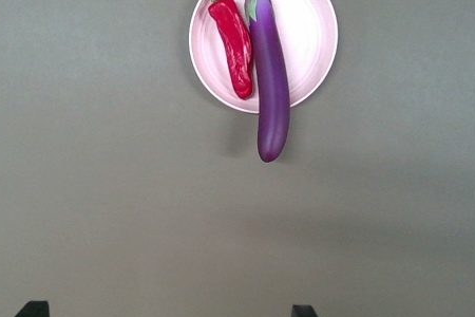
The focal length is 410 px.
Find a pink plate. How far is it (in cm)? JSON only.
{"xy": [309, 11], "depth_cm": 55.0}
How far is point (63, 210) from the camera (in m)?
0.64
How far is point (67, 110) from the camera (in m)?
0.60
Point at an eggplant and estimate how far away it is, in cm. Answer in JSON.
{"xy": [270, 74], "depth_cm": 52.1}
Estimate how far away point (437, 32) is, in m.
0.56
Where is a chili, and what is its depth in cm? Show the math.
Pixel: (233, 48)
Edge pixels: (219, 34), (245, 24)
Apparent span = sqrt((245 - 219)**2 + (34 - 24)**2) = 28 px
Actual span ~ 3.5 cm
Depth = focal length * actual span / apparent span = 410 * 3.5 / 28 = 51.2 cm
